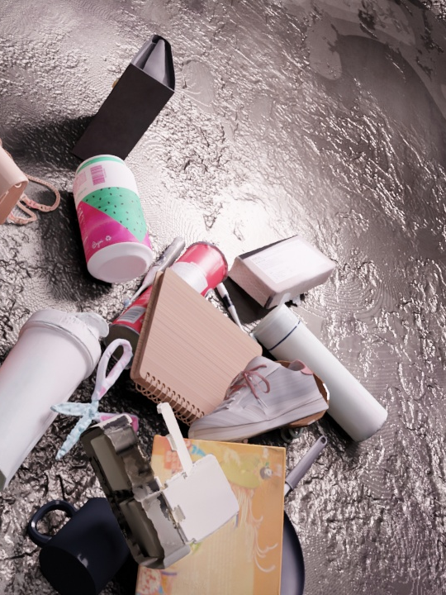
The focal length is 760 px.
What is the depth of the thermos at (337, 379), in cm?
112.8
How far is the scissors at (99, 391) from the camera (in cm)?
84.9
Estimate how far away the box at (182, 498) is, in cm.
69.1
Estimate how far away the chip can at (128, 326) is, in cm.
102.3
